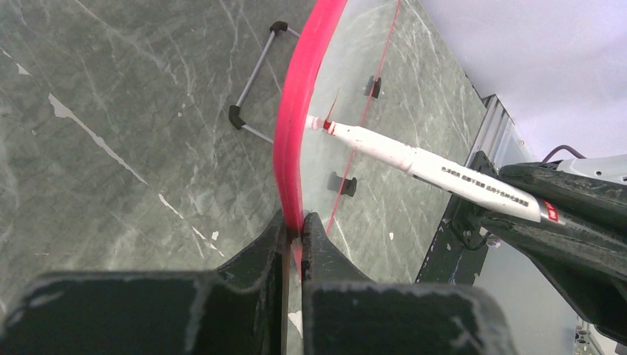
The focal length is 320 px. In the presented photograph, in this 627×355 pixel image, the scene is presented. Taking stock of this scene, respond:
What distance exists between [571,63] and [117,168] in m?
0.773

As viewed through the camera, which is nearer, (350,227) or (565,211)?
(565,211)

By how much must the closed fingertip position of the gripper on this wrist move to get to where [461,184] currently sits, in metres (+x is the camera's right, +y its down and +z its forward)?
(0.053, -0.016, -0.050)

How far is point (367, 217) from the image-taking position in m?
0.421

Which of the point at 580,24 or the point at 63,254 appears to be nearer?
the point at 63,254

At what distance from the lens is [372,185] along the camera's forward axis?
0.438 m

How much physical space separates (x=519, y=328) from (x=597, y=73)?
0.500 m

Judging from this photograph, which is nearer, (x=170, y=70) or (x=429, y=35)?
(x=170, y=70)

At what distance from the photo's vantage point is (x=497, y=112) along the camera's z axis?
0.710 metres

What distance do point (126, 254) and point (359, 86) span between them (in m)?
0.357

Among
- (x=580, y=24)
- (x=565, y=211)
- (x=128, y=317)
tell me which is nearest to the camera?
(x=128, y=317)

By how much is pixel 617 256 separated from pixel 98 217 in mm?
306

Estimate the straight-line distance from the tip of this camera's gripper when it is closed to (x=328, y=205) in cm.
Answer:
23.0

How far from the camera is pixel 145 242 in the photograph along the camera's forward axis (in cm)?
26.9

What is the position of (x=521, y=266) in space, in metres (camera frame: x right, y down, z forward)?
(0.421, 0.175, 0.635)

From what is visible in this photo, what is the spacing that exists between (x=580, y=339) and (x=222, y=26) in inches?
37.60

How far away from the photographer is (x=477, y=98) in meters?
0.674

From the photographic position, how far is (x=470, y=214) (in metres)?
0.542

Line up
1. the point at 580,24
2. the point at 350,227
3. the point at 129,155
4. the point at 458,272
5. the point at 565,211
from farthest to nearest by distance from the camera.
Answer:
1. the point at 580,24
2. the point at 458,272
3. the point at 350,227
4. the point at 129,155
5. the point at 565,211

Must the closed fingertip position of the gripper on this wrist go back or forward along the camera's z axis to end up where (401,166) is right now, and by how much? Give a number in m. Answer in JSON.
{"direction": "back", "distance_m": 0.047}

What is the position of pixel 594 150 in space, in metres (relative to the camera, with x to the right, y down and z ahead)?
(0.618, -0.064, 0.690)

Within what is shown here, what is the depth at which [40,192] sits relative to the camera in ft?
0.773

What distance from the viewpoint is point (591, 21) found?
1.795 feet

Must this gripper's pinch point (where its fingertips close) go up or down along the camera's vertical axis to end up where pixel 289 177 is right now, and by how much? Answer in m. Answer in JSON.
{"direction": "up", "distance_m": 0.018}

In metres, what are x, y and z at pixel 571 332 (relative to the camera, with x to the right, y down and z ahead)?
(0.582, 0.344, 0.710)

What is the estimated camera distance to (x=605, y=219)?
0.315 ft

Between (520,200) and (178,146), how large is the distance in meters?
0.279
